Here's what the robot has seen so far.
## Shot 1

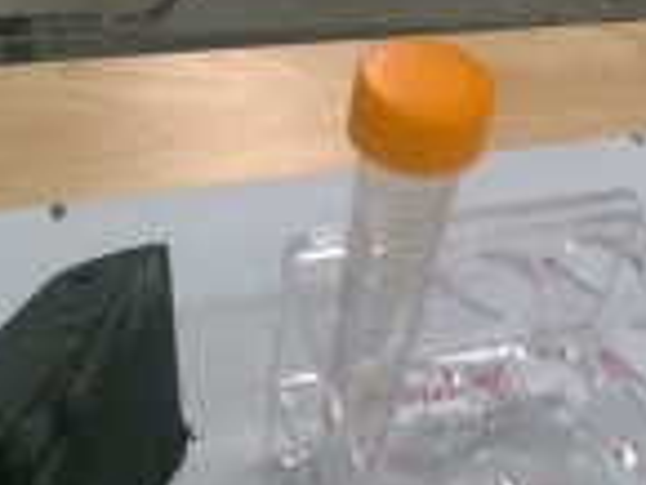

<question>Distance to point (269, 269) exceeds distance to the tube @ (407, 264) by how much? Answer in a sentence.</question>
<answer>Behind the tube @ (407, 264), at a greater camera distance, sits point (269, 269), by 4.8 in.</answer>
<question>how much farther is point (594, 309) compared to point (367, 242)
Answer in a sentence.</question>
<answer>The offset in depth of point (594, 309) relative to point (367, 242) is 1.0 in.</answer>
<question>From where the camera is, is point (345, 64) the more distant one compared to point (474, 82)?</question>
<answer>yes</answer>
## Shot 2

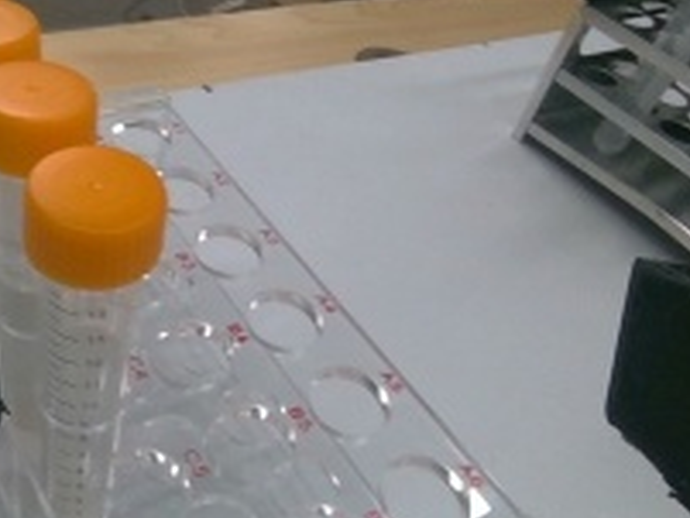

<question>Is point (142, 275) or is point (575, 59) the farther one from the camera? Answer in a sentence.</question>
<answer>Depth comparison of point (142, 275) and point (575, 59): the farther is point (575, 59).</answer>
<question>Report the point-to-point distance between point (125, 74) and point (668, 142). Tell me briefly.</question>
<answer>From point (125, 74) to point (668, 142) it is 10.3 in.</answer>
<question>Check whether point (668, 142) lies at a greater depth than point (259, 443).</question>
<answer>yes</answer>
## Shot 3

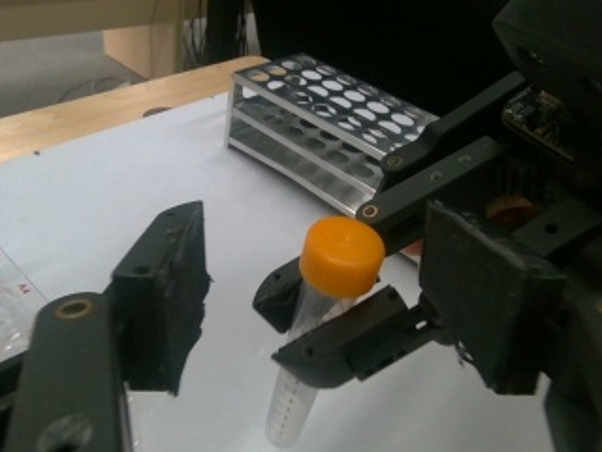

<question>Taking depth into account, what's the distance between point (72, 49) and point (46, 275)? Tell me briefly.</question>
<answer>The distance from point (72, 49) to point (46, 275) is 90.5 in.</answer>
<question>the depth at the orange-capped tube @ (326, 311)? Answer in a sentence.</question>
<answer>Judging by eye, the orange-capped tube @ (326, 311) is 4.5 in from the camera.</answer>
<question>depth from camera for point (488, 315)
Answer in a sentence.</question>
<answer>In this image, the depth of point (488, 315) is roughly 3.1 in.</answer>
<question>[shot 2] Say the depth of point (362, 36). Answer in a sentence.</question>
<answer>From where the picture was taken, point (362, 36) is about 19.5 in away.</answer>
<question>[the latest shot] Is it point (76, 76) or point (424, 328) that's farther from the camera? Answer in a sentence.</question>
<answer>Looking at point (76, 76) and point (424, 328), the one further back is point (76, 76).</answer>
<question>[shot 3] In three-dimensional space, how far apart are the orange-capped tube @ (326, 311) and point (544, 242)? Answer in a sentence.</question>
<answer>The vector from the orange-capped tube @ (326, 311) to point (544, 242) has a length of 2.3 in.</answer>
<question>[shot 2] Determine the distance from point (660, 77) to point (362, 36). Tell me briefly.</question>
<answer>The estimated distance from point (362, 36) to point (660, 77) is 8.1 in.</answer>
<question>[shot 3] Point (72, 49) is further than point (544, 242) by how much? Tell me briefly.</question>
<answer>The range offset of point (72, 49) beyond point (544, 242) is 76.2 in.</answer>
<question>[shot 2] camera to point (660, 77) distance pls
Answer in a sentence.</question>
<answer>The estimated depth of point (660, 77) from the camera is 13.6 in.</answer>
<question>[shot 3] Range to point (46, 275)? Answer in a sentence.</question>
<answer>From where the picture was taken, point (46, 275) is about 9.3 in away.</answer>
